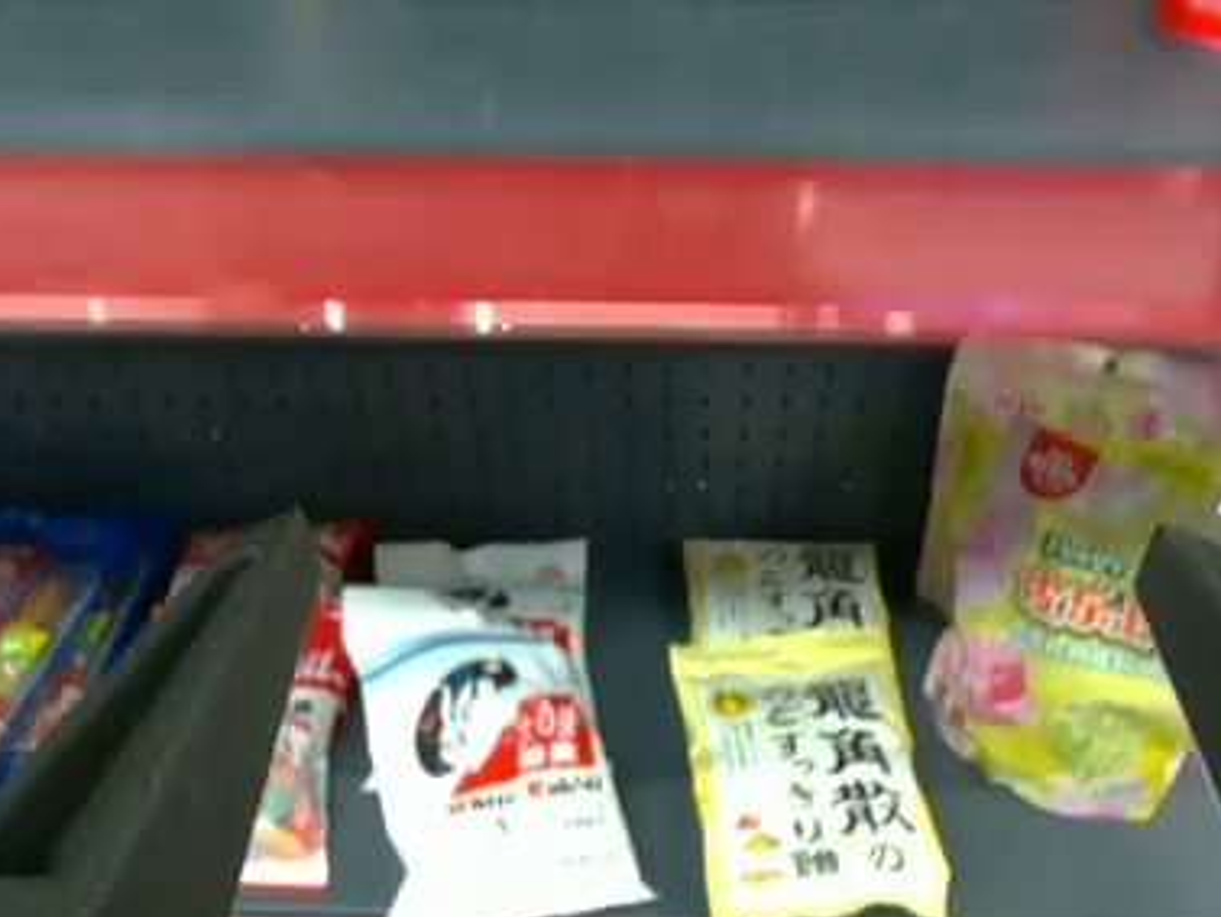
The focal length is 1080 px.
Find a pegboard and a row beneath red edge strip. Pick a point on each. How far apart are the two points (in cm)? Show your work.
Pegboard: pixel (633, 442), depth ~ 65.9 cm
Row beneath red edge strip: pixel (79, 241), depth ~ 26.2 cm
Offset across the image ~ 12.8 cm
Depth offset = 65.9 - 26.2 = 39.7 cm
Distance = sqrt(offset across the image**2 + depth offset**2) = sqrt(12.8**2 + 39.7**2) = 41.7 cm
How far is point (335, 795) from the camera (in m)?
0.58
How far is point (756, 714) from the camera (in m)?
0.60
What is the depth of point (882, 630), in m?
0.65
